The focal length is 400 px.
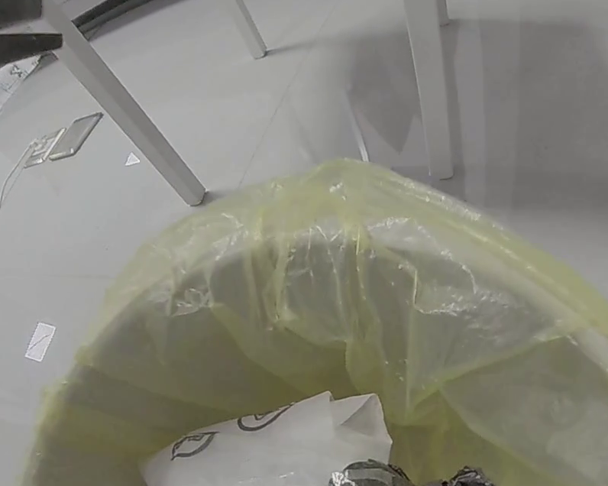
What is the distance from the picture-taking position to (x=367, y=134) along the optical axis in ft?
1.754

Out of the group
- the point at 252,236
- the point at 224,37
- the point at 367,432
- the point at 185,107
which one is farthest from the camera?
the point at 224,37

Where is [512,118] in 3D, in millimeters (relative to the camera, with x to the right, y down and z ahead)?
(252, -167, 469)

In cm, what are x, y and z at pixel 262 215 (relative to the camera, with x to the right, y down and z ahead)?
(-1.5, -1.0, 15.1)

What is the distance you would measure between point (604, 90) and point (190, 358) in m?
0.593

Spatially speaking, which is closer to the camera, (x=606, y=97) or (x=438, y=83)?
(x=438, y=83)

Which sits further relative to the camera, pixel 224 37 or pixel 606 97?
pixel 224 37

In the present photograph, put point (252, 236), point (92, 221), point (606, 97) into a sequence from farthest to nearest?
point (92, 221) > point (606, 97) > point (252, 236)

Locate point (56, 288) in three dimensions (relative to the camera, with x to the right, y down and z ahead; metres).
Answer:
(-0.413, 0.054, 0.607)

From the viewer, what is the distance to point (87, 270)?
595mm

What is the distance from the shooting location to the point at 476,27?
0.618m

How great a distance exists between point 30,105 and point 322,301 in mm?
1700

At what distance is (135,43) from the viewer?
46.73 inches

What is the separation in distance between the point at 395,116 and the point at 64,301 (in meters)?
0.558

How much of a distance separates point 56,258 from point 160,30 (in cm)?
82.4

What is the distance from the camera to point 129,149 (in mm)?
766

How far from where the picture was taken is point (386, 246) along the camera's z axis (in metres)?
0.122

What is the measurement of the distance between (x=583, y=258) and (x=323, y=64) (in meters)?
0.516

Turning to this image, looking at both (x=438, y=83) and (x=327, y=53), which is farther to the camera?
(x=327, y=53)

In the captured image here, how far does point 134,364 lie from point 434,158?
1.228ft

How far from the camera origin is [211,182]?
1.945 feet

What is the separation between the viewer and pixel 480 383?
0.118 metres

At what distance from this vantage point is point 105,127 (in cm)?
88.3
